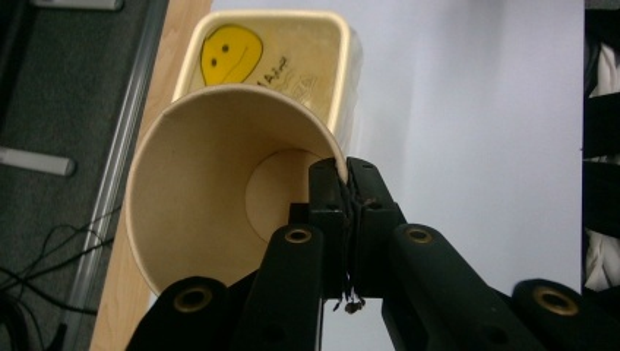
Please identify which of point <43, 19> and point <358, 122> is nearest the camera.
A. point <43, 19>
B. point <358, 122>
B
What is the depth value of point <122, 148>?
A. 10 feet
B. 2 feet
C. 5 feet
C
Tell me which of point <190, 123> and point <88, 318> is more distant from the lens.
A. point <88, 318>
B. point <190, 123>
A
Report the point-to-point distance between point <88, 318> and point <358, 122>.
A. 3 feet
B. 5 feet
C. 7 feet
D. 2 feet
B
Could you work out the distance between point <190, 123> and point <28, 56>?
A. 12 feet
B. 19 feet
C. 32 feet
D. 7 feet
D
